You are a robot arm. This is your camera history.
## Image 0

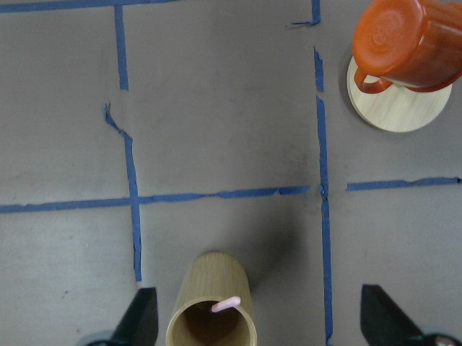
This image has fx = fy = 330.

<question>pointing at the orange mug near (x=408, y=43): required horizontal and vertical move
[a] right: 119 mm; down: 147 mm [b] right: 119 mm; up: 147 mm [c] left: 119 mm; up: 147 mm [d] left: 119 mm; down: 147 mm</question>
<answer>b</answer>
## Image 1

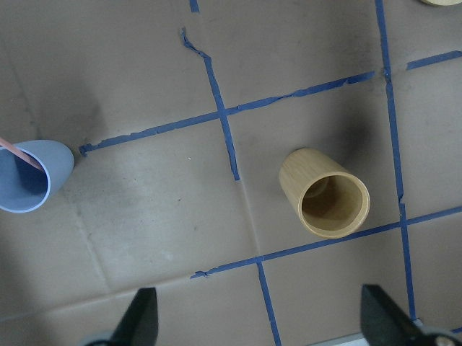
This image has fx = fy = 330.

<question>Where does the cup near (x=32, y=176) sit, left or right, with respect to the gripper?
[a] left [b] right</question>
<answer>a</answer>
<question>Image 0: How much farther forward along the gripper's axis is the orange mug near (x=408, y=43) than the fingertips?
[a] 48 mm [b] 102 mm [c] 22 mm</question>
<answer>b</answer>
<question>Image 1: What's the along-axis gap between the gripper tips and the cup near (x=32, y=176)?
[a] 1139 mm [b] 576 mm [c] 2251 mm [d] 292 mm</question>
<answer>d</answer>
